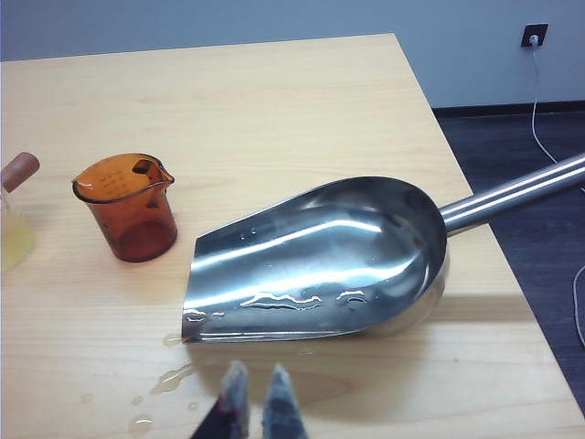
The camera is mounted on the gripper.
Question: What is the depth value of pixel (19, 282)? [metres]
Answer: 0.30 metres

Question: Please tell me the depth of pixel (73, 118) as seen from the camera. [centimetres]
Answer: 51 centimetres

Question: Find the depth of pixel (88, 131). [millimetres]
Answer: 477 millimetres

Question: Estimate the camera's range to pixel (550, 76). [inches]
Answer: 72 inches

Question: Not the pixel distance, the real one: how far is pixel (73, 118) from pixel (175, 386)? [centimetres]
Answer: 40 centimetres

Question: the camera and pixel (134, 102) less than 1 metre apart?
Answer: Yes

